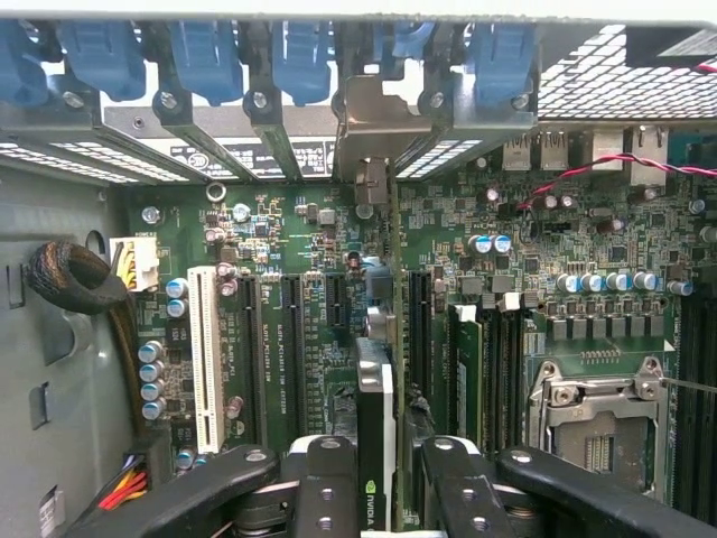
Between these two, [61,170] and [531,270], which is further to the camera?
[531,270]

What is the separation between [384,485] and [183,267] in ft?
0.44

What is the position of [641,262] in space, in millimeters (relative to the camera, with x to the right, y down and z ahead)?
(145, -6, 224)

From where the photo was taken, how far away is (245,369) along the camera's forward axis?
211 millimetres

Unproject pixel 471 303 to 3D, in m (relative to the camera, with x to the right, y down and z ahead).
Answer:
(0.056, 0.014, 0.217)

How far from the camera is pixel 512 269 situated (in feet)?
0.72

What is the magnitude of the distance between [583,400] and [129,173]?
232mm

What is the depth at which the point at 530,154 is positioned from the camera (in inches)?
7.88

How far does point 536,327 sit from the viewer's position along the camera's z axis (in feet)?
0.73

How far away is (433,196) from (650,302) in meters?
0.13

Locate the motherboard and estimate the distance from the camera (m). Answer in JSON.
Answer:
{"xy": [538, 259], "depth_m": 0.219}

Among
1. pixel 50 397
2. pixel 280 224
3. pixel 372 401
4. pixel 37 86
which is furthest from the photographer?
pixel 280 224

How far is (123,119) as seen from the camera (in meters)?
0.11

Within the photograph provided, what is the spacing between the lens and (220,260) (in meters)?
0.21

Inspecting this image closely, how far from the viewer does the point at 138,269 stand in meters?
0.19

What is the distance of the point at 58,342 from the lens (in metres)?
0.16

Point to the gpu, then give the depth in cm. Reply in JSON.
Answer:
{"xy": [374, 447], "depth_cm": 13.6}

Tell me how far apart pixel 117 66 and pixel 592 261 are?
0.22 metres
